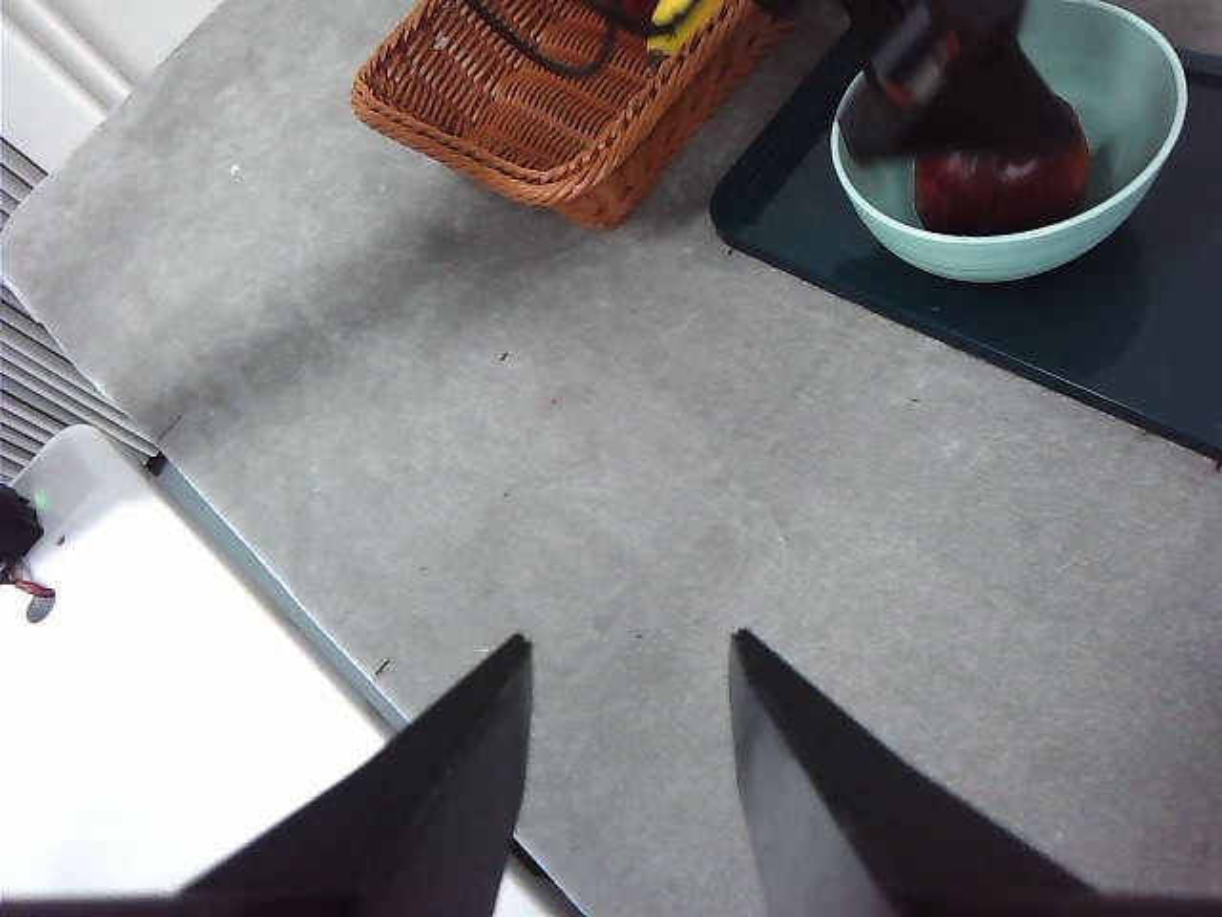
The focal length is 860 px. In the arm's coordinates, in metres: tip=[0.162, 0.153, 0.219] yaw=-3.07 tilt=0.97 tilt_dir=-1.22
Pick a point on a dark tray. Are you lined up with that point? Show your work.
Dark tray: pixel (1117, 329)
Going straight down, the gripper lands at: (857, 844)
Offset right in the image: about 0.121 m
Offset up in the image: about 0.171 m
Image right, in the arm's axes = (cos(yaw), sin(yaw)) = (cos(-3.07), sin(-3.07)) = (-0.997, -0.072)
Image up, in the arm's axes = (-sin(yaw), cos(yaw)) = (0.072, -0.997)
Move = offset right * image right + offset up * image up = 0.121 * (-0.997, -0.072) + 0.171 * (0.072, -0.997) = (-0.108, -0.179) m
Target = tip + move = (0.162, 0.153) + (-0.108, -0.179) = (0.054, -0.026) m
Distance to move = sqrt((-0.108)^2 + (-0.179)^2) = 0.209 m
Lined up (within 0.02 m)? 0.209 >= 0.02, so no
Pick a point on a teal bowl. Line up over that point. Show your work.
Teal bowl: pixel (1096, 52)
Going straight down, the gripper lands at: (857, 844)
Offset right in the image: about 0.134 m
Offset up in the image: about 0.263 m
Image right, in the arm's axes = (cos(yaw), sin(yaw)) = (cos(-3.07), sin(-3.07)) = (-0.997, -0.072)
Image up, in the arm's axes = (-sin(yaw), cos(yaw)) = (0.072, -0.997)
Move = offset right * image right + offset up * image up = 0.134 * (-0.997, -0.072) + 0.263 * (0.072, -0.997) = (-0.115, -0.272) m
Target = tip + move = (0.162, 0.153) + (-0.115, -0.272) = (0.047, -0.119) m
Distance to move = sqrt((-0.115)^2 + (-0.272)^2) = 0.295 m
Already lined up (within 0.02 m)? 0.295 >= 0.02, so no
